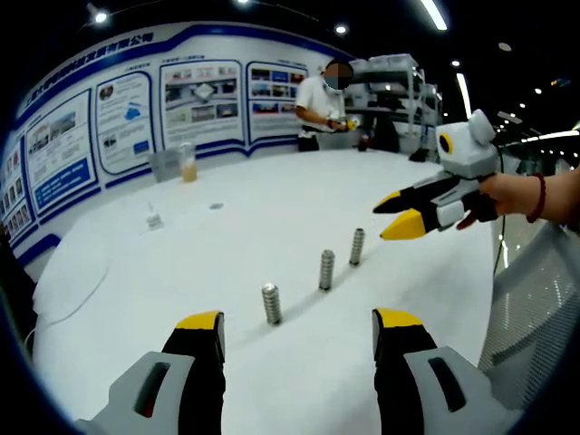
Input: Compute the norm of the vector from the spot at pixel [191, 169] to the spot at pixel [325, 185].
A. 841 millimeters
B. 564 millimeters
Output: B.
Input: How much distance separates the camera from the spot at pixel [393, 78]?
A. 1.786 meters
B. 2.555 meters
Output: A.
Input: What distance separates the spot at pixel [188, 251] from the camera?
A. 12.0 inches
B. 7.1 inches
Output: A.
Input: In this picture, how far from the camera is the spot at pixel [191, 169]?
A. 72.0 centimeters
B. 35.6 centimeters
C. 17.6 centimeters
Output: A.
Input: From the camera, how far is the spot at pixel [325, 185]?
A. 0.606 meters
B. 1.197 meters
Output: A.
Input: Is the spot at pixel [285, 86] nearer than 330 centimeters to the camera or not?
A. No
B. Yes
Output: B.
